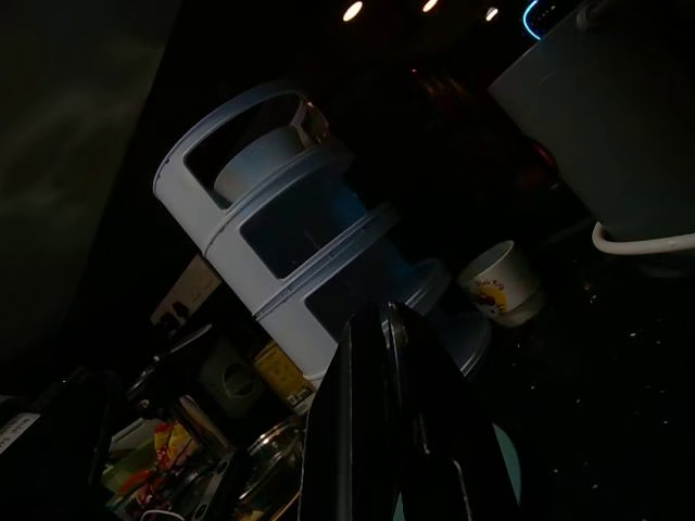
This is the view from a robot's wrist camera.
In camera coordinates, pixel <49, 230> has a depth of 84.8 cm.
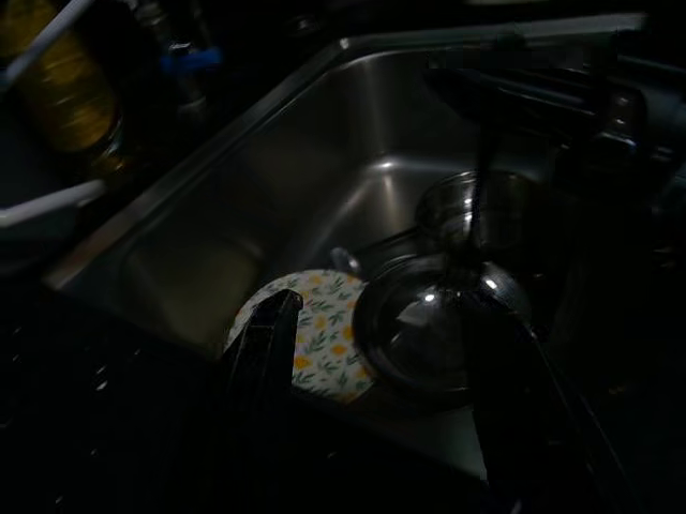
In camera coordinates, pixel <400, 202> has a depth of 62.6 cm.
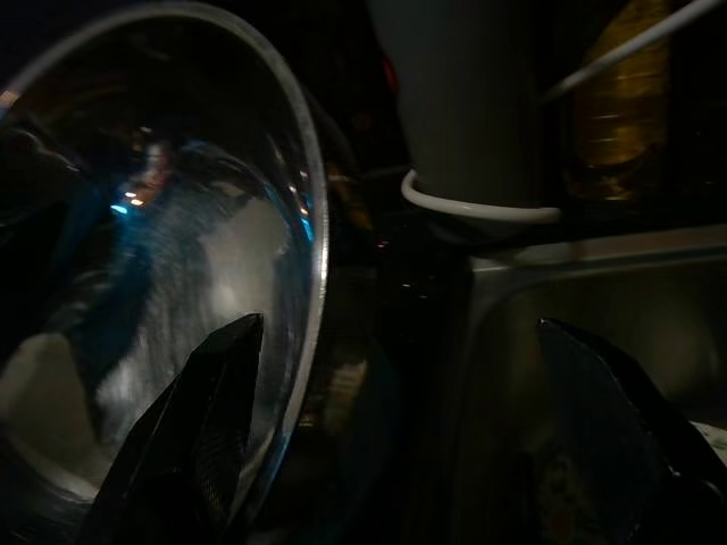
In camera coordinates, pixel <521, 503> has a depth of 33.9 cm.
